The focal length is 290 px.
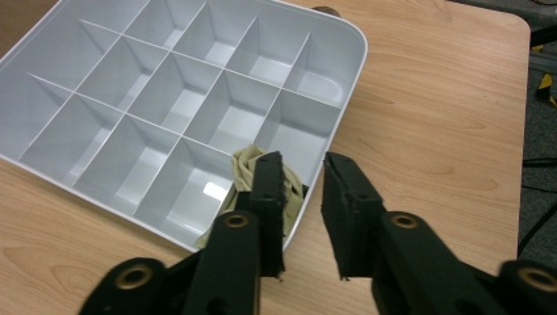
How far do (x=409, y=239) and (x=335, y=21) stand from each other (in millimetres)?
252

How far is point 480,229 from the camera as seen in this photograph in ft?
0.850

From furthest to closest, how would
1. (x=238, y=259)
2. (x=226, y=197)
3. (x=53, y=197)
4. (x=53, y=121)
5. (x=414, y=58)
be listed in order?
(x=414, y=58) > (x=53, y=197) > (x=53, y=121) > (x=226, y=197) > (x=238, y=259)

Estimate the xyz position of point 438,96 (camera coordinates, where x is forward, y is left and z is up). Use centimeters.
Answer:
(31.6, -17.8, 6.8)

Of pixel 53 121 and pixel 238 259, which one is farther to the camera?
pixel 53 121

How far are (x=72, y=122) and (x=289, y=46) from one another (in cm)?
23.7

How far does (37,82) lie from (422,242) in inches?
14.69

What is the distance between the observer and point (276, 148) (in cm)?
29.8

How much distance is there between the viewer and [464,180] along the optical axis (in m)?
0.277

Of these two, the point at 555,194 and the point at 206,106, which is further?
the point at 555,194

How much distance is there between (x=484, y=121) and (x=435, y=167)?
0.080 metres

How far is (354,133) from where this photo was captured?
303 millimetres

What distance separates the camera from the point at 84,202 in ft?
0.945

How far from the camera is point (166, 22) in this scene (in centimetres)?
35.0

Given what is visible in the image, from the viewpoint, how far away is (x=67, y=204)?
0.947 ft

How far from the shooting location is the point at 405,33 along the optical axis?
35.3cm

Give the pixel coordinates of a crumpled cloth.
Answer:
(246, 172)

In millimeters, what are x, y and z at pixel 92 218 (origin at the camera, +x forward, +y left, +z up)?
(282, 184, -61)
